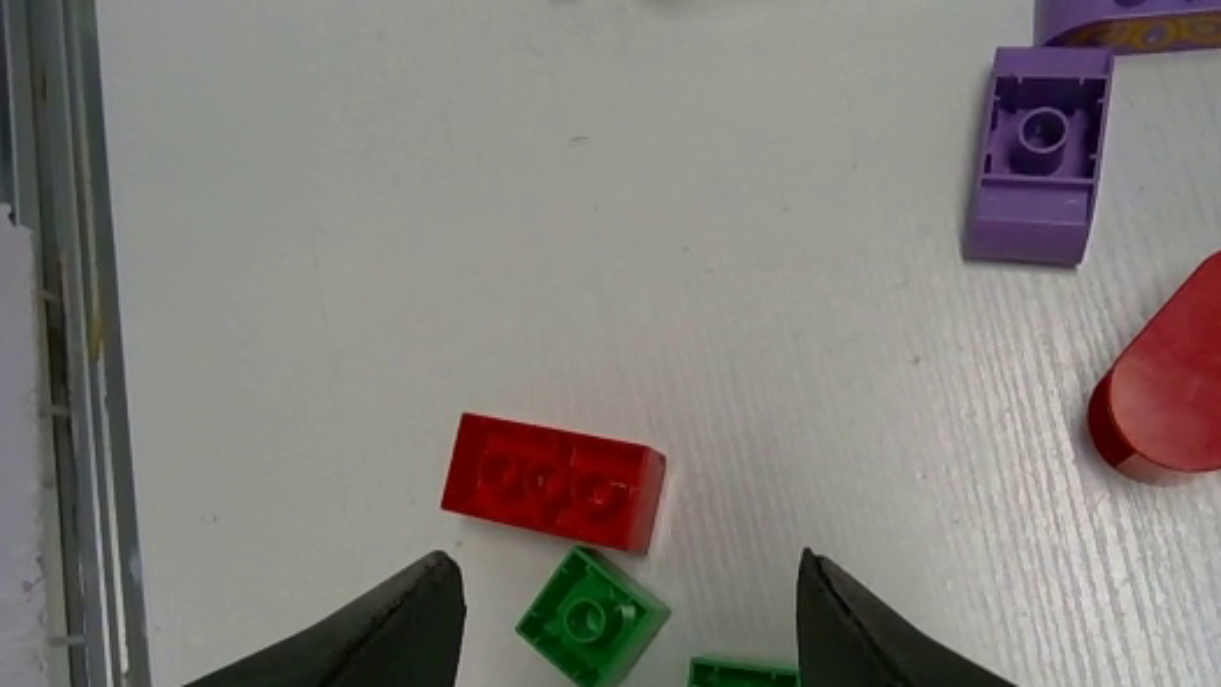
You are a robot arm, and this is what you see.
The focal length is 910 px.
**Question:** Give your best guess for how wide the square green brick near x=590, y=618 is.
[A] 3cm
[B] 2cm
**Answer:** A

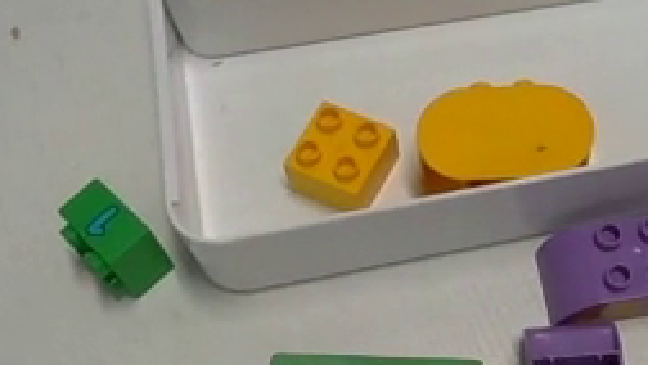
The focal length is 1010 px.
**Question:** Give your best guess for how wide the yellow lego near x=343, y=158 is.
[A] 4cm
[B] 2cm
[C] 1cm
**Answer:** A

